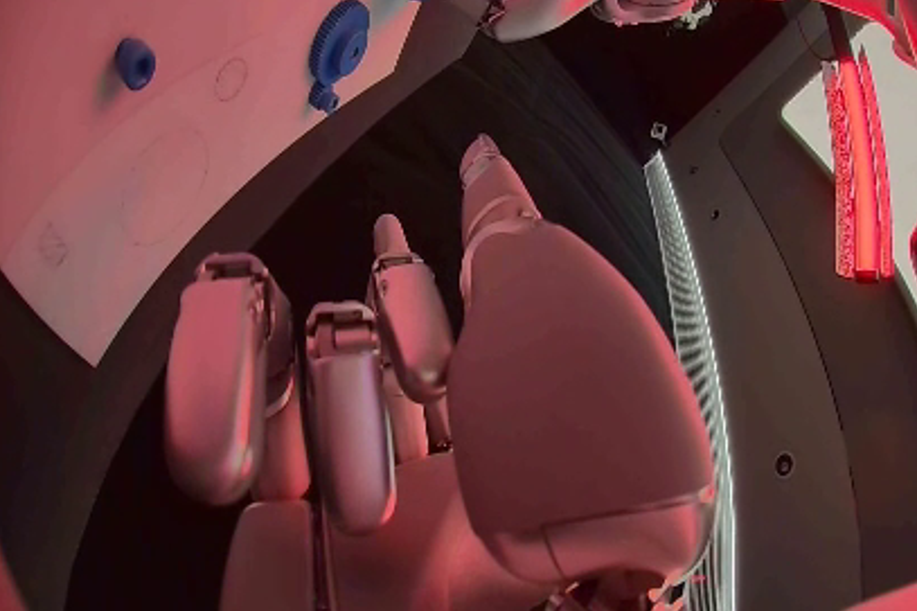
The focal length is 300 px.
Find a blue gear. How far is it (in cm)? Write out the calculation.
Location: (339, 46)
Endpoints: (310, 102), (360, 4)
Apparent size = √((360 - 310)² + (102 - 4)²) = 110 px
Physical size ≈ 7.7 cm
Distance = focal length · physical size / apparent size = 300 · 7.7 / 110 = 21.0 cm
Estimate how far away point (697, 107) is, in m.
2.25
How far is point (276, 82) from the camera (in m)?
0.17
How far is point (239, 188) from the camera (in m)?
0.20
